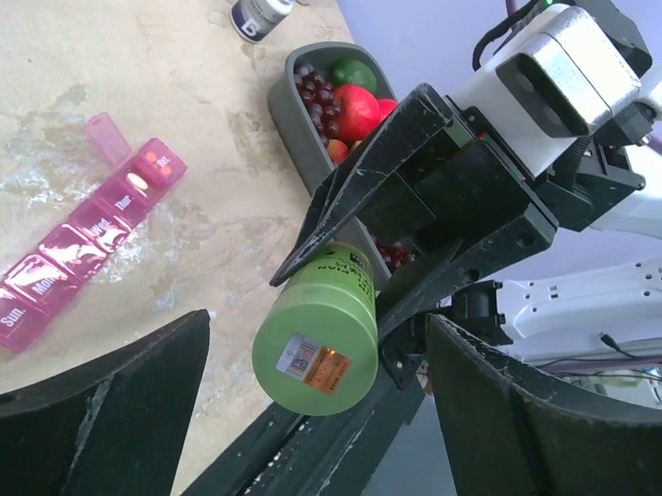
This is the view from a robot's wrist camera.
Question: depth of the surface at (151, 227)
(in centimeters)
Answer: 35.5 cm

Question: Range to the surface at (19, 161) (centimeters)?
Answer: 29.2 cm

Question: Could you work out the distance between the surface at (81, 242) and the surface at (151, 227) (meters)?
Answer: 0.071 m

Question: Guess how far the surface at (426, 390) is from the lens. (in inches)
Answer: 23.4 in

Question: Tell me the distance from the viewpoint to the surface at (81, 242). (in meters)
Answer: 0.288 m

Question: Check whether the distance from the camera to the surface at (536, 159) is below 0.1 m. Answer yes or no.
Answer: no

